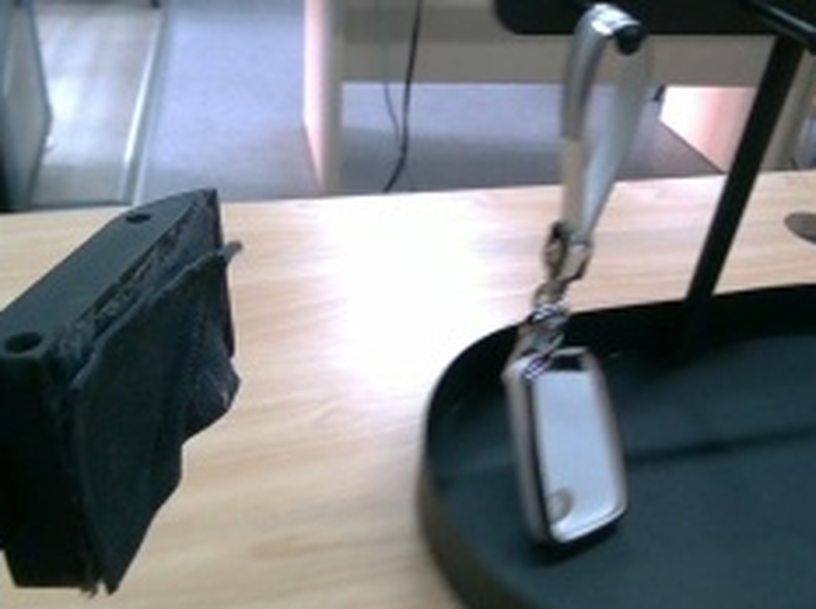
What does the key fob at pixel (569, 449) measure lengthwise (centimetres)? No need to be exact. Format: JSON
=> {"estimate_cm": 7}
